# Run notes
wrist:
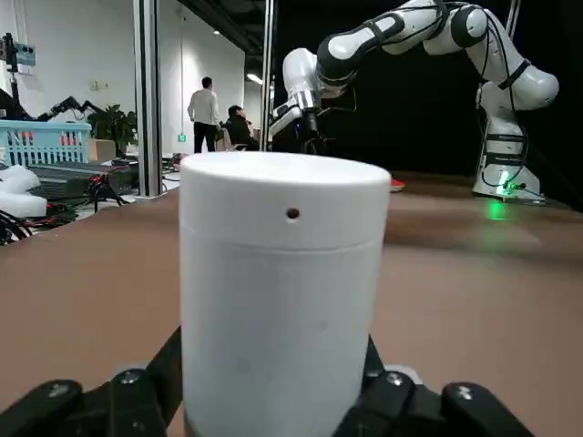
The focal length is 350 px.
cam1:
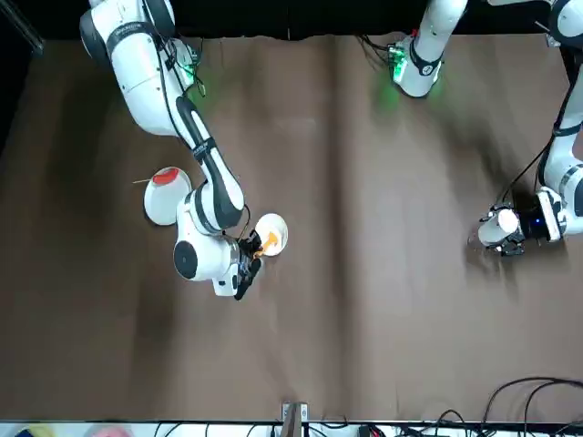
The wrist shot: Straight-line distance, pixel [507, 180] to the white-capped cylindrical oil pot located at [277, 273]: 1.296 metres.
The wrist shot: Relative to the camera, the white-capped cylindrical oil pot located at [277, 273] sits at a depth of 0.084 metres.
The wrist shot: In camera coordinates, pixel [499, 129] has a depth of 1.164 metres.
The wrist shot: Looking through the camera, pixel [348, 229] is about 0.085 metres away.
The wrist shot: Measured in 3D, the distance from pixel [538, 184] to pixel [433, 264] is 0.892 metres.
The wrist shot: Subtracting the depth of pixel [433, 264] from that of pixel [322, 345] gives -0.447 metres.
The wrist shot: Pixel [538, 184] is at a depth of 1.167 metres.
